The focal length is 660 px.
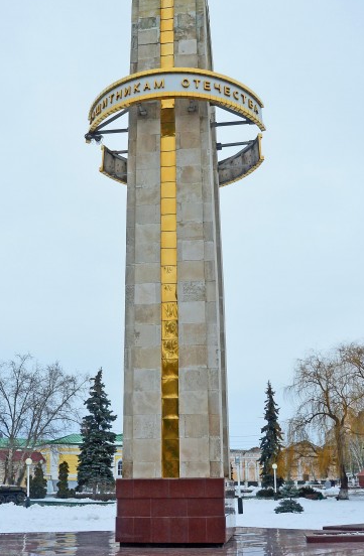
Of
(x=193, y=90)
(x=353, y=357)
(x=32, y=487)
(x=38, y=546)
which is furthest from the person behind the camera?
(x=32, y=487)

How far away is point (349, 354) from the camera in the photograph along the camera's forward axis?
119 feet

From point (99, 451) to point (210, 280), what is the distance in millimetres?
35152

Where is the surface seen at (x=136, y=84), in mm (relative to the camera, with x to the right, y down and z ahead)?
(-915, -3918, 13201)

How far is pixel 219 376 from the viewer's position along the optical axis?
12052mm

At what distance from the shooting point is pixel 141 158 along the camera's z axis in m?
13.3

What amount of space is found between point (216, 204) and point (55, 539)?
775 centimetres

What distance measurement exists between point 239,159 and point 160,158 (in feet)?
12.0

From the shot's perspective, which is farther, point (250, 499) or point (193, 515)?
point (250, 499)

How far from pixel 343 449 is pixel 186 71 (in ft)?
92.5

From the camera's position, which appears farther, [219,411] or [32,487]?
[32,487]

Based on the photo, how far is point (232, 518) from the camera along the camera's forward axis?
1282cm

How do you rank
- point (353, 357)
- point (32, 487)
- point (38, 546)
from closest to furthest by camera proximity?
point (38, 546) < point (353, 357) < point (32, 487)

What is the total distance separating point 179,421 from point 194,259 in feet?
9.78

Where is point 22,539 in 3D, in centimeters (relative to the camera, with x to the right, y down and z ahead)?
(-292, 478, 1233)

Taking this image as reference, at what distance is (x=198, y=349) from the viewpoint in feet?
39.8

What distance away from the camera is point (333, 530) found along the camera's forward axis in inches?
533

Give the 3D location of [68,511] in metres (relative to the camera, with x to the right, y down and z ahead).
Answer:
(-4.81, 9.81, 28.38)

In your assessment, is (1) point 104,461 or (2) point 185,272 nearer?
(2) point 185,272

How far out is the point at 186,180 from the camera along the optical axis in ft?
42.8

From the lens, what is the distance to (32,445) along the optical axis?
148 feet

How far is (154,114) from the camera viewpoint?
1357 cm

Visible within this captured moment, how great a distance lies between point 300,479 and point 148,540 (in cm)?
6872
